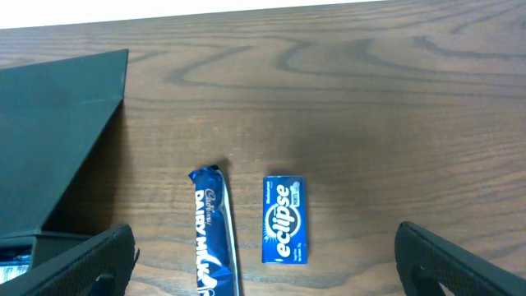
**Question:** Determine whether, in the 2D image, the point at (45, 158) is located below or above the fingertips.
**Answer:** above

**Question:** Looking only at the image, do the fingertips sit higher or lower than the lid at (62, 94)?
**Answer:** lower

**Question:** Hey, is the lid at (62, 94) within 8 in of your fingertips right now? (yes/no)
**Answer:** no

